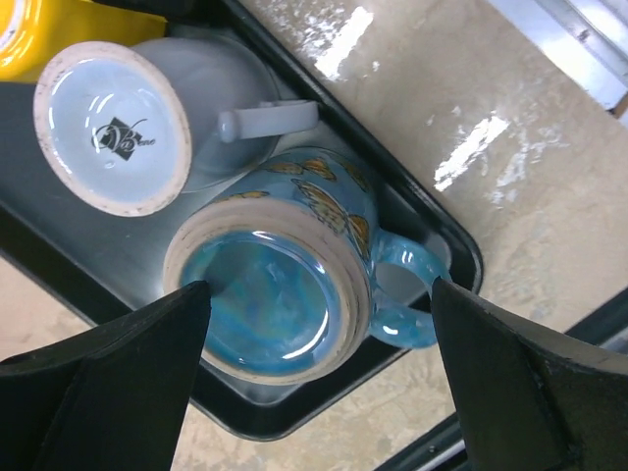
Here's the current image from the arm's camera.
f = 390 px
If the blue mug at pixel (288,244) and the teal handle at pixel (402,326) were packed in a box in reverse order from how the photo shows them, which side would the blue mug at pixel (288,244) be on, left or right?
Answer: right
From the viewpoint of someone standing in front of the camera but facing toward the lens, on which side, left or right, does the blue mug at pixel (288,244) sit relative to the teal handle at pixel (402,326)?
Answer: right
